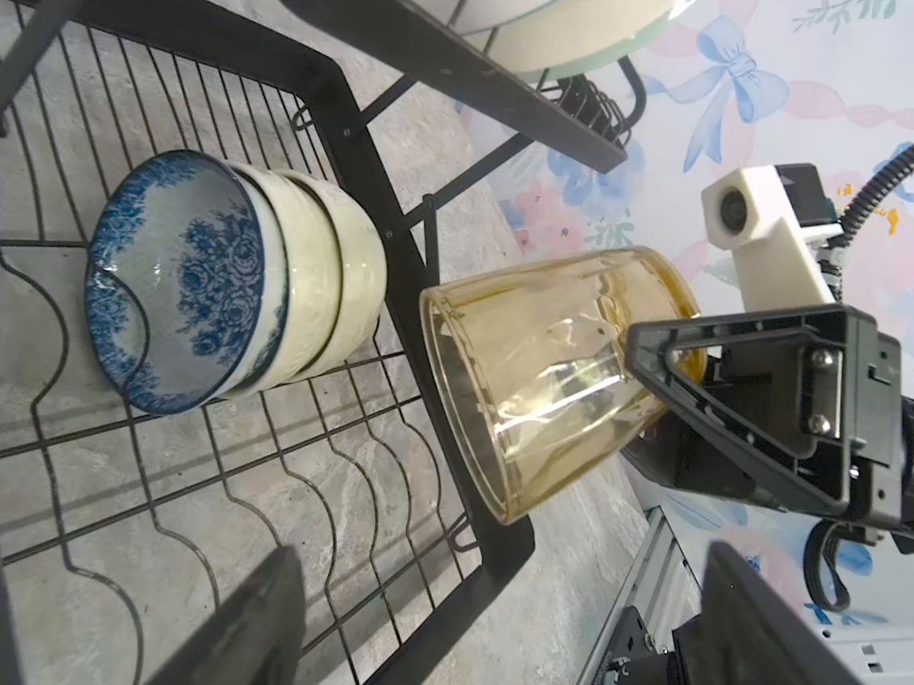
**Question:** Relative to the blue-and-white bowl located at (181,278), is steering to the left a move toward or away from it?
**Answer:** toward

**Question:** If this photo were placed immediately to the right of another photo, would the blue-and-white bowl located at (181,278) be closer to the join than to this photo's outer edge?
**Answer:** yes

